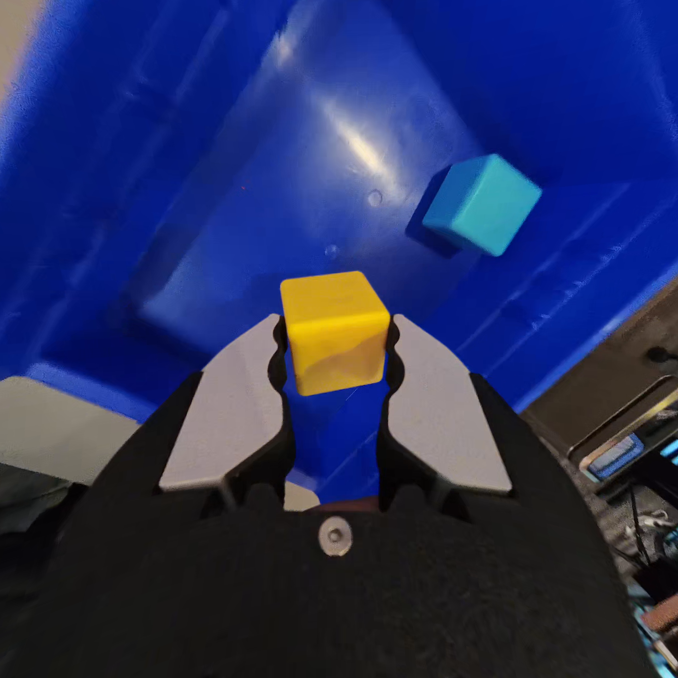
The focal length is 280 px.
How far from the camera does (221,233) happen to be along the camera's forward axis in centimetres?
18.0

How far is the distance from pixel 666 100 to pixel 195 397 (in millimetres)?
218

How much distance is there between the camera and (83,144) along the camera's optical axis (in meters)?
0.091

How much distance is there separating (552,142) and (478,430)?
7.54 inches

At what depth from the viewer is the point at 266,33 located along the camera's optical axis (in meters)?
0.135

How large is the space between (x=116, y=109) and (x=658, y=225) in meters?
0.234

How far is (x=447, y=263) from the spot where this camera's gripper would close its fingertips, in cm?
11.9

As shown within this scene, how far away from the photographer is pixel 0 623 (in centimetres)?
27.6

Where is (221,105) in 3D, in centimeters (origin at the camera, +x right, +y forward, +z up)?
(-5.9, 14.3, 11.7)

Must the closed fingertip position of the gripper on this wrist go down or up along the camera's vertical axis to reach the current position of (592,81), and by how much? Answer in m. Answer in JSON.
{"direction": "up", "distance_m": 0.109}

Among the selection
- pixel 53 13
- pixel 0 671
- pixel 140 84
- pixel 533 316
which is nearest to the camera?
pixel 53 13

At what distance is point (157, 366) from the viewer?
0.193m

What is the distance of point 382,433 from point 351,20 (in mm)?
205

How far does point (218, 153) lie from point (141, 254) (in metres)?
0.076

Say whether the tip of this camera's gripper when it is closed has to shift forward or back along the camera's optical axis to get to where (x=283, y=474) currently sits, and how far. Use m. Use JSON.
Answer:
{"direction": "back", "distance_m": 0.068}

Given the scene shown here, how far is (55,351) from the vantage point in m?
0.155

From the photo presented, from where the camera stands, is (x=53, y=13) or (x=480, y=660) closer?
(x=480, y=660)

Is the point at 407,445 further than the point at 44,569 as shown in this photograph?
No

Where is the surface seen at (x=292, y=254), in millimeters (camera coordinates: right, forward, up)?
(-32, 193, 57)

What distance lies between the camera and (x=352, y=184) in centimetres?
18.2

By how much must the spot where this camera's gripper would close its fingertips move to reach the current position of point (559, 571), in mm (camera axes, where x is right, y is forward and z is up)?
(38, -95, -49)

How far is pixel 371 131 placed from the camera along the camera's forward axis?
171mm

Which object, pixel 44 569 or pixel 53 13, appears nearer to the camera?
pixel 53 13

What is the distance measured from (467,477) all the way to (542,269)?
0.534 ft

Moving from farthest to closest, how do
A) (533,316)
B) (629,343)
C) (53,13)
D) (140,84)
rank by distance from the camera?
(629,343)
(533,316)
(140,84)
(53,13)

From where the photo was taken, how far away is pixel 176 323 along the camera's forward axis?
0.199 metres

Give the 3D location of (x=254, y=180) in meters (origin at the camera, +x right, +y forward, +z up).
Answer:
(-0.051, 0.171, 0.095)
